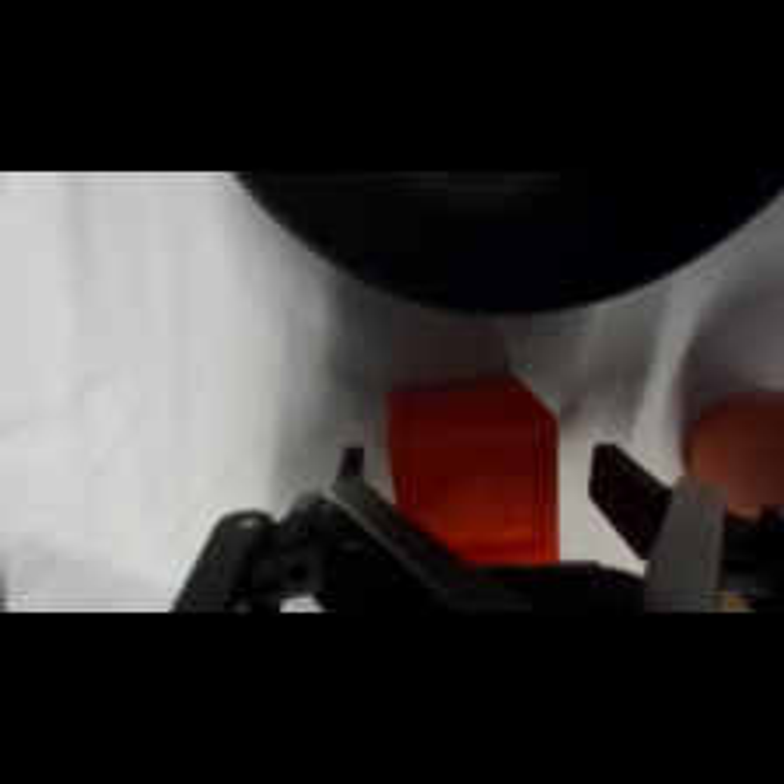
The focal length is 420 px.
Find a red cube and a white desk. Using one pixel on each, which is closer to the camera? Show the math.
Red cube: at (470, 467), depth ≈ 14.3 cm
White desk: at (159, 369), depth ≈ 18.3 cm
Depths: 14.3 < 18.3
Answer: red cube
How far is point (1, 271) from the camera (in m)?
0.170
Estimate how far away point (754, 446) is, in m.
0.157
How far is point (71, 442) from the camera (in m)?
0.193
